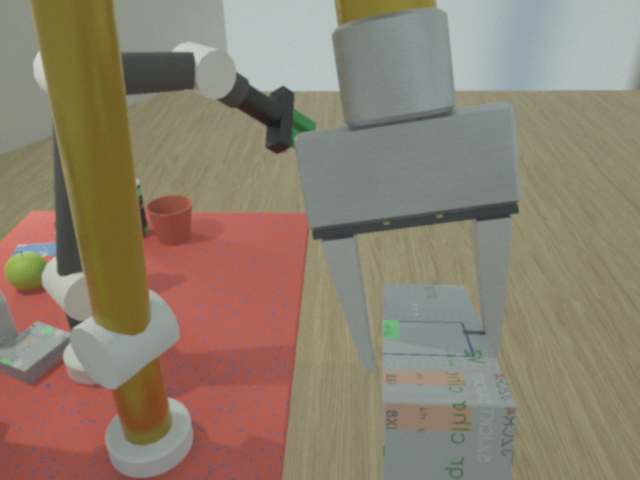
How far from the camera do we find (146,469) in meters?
0.675

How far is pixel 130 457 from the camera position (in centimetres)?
67.0

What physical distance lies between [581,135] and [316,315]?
2.895 metres

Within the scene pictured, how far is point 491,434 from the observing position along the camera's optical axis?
0.297 m

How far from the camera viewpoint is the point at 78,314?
75.6 cm

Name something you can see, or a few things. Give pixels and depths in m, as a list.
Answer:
- cup [171, 224]: 1.116 m

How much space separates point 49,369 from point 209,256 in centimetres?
36.5

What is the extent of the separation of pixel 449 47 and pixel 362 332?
19.1 cm

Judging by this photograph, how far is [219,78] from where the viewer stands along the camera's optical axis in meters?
0.825

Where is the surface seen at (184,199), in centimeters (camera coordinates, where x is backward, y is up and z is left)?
(-117.2, 8.4, 28.2)

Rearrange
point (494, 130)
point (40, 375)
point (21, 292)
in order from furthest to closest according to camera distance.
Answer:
point (21, 292), point (40, 375), point (494, 130)

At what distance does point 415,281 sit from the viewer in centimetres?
262.6

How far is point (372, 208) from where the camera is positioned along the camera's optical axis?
361 mm

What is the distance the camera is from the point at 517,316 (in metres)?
2.395

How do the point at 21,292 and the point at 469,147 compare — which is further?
the point at 21,292

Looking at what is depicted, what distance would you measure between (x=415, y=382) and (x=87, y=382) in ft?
2.113

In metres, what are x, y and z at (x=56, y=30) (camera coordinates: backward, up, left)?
(-0.419, 0.156, 0.196)

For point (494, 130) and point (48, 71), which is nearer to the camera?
point (494, 130)
